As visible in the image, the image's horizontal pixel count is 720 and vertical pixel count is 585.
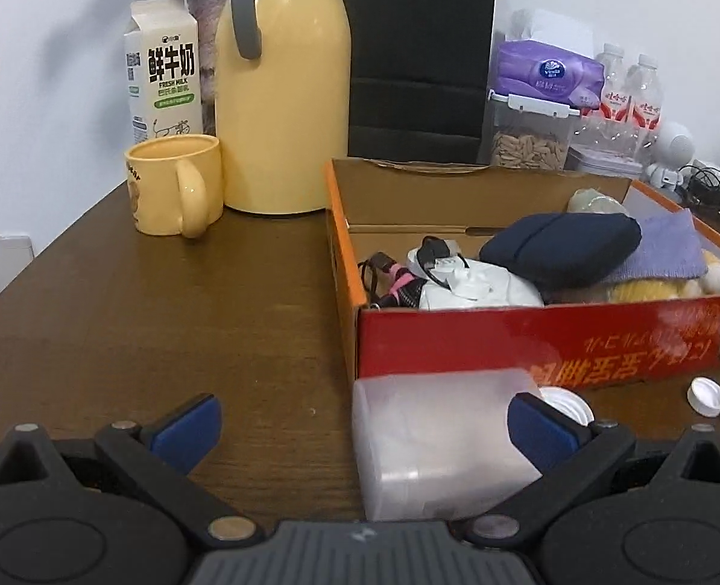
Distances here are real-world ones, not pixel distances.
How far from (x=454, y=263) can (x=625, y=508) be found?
244 millimetres

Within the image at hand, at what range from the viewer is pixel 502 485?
0.16 metres

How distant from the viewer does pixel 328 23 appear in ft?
1.20

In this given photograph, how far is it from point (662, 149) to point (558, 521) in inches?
29.29

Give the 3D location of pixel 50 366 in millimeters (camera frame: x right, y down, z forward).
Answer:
(-201, 49, 239)

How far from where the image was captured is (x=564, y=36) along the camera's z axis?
0.48 metres

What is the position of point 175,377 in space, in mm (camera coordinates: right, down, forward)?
(-107, 50, 243)

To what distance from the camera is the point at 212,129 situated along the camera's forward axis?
1.690ft

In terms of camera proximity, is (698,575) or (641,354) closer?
(698,575)

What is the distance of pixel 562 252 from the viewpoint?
261 millimetres

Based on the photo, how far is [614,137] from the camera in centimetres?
57.9

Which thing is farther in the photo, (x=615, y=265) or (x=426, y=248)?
(x=426, y=248)

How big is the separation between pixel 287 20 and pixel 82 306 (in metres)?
0.29

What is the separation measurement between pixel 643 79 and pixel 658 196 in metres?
0.32

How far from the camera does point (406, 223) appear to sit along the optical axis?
1.351 feet

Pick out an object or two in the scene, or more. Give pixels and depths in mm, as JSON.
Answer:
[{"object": "brown counter", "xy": [128, 336], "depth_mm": 271}, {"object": "purple cloth", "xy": [655, 251], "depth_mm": 252}, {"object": "red cardboard box", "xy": [562, 342], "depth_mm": 207}, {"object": "milk carton", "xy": [164, 70], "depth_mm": 429}, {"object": "frosted plastic jar", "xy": [438, 441], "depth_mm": 166}, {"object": "dark blue pouch", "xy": [562, 245], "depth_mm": 266}]

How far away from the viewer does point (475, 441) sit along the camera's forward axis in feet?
0.55

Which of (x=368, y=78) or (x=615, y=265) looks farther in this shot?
(x=368, y=78)
